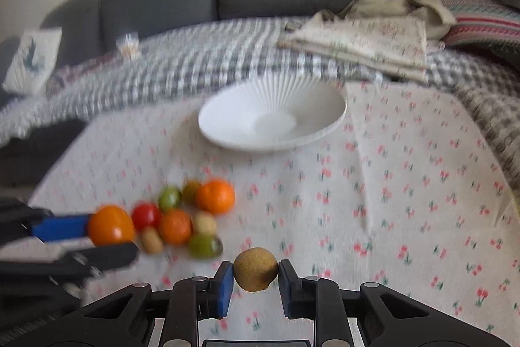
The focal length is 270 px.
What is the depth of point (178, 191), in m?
0.31
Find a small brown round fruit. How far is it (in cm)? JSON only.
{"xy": [256, 269], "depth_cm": 13.3}
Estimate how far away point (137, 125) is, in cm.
48.8
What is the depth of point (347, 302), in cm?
8.7
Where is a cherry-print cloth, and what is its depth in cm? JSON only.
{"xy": [402, 205], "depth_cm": 26.2}
